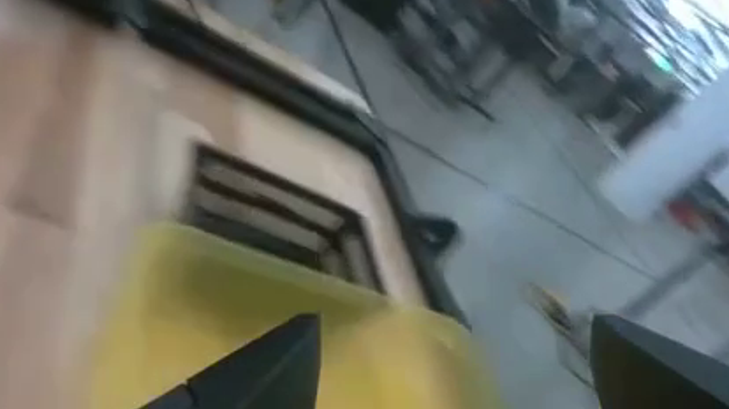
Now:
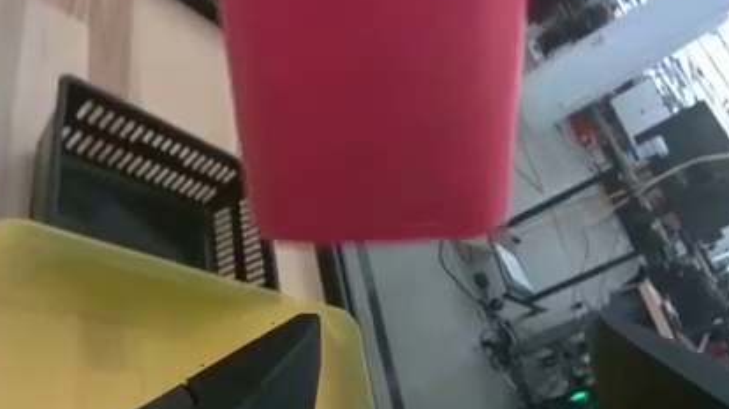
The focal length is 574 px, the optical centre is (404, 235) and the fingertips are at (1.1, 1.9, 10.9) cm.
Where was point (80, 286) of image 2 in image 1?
[219, 295]
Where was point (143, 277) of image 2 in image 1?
[269, 281]
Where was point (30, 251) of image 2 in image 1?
[180, 252]
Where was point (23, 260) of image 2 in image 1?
[175, 260]
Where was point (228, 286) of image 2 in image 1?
[341, 287]
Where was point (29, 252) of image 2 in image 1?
[179, 254]
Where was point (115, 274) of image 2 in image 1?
[247, 276]
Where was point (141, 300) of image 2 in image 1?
[268, 306]
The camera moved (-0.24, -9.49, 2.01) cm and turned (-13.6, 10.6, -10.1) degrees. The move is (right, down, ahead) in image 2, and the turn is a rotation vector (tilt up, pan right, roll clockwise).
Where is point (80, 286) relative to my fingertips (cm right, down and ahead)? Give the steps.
Match in image 1: (219, 295)
Lens distortion: small
With the camera's turn undone = (219, 295) rotated by (13.6, -10.6, 10.1) degrees = (94, 111)
Parallax in y = 111 - 286 = -175 px
Pixels from centre = 111 - 235 = -124 px
Depth = (focal length * move down - pixels from centre * move ahead) / parallax = (574 * (-9.49) - (-124) * 2.01) / (-175) = (-5447.26 - (-249.24)) / (-175) = -5198.02 / (-175) = 29.7 cm
Right of the camera = (x - centre x) * depth / focal length = (80 - 404) * 29.7 / 574 = -16.8 cm
Down from the camera = (y - centre y) * depth / focal length = (286 - 235) * 29.7 / 574 = 2.6 cm
From the fingertips = (right, down, depth) - fingertips = (-16.8, 2.6, 29.7) - (1.1, 1.9, 10.9) = (-17.9, 0.7, 18.8) cm
Between the fingers? no
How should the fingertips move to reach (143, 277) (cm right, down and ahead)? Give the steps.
Match in image 1: (269, 281)
Lens distortion: small
With the camera's turn undone = (269, 281) rotated by (13.6, -10.6, 10.1) degrees = (153, 106)
Parallax in y = 106 - 277 = -171 px
Pixels from centre = 106 - 235 = -129 px
Depth = (focal length * move down - pixels from centre * move ahead) / parallax = (574 * (-9.49) - (-129) * 2.01) / (-171) = (-5447.26 - (-259.29)) / (-171) = -5187.97 / (-171) = 30.3 cm
Right of the camera = (x - centre x) * depth / focal length = (143 - 404) * 30.3 / 574 = -13.8 cm
Down from the camera = (y - centre y) * depth / focal length = (277 - 235) * 30.3 / 574 = 2.2 cm
From the fingertips = (right, down, depth) - fingertips = (-13.8, 2.2, 30.3) - (1.1, 1.9, 10.9) = (-14.9, 0.3, 19.4) cm
Between the fingers? no
